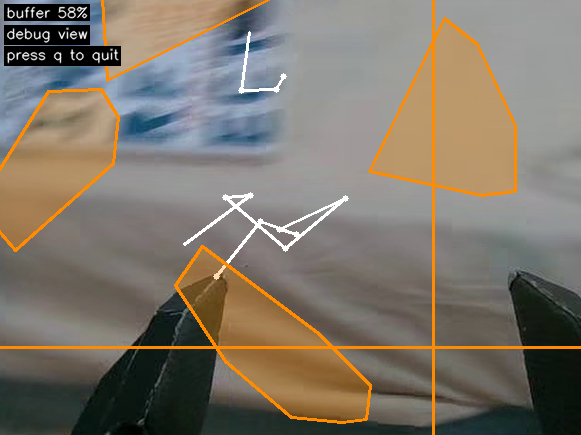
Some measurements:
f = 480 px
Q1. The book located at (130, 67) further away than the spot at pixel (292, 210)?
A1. yep

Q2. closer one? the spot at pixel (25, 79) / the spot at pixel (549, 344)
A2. the spot at pixel (549, 344)

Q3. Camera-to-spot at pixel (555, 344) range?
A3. about 0.085 meters

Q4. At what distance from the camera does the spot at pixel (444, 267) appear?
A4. about 0.269 meters

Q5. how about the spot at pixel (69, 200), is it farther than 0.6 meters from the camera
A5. nope

